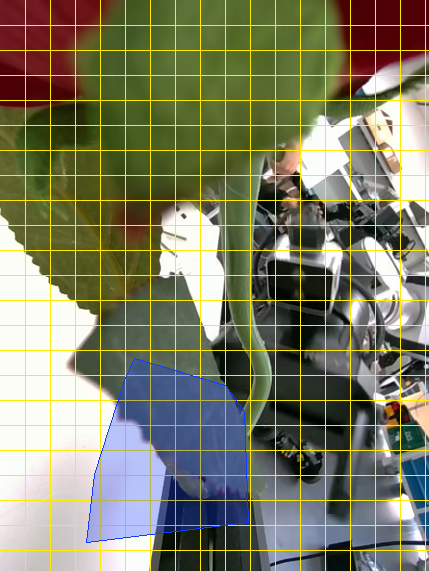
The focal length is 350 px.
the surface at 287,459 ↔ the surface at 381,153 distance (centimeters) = 341
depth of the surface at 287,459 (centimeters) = 232
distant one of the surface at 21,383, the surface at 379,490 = surface at 379,490
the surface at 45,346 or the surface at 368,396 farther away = surface at 45,346
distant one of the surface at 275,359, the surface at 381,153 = surface at 381,153
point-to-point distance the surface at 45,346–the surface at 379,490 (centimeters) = 421
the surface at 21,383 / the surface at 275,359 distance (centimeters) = 31
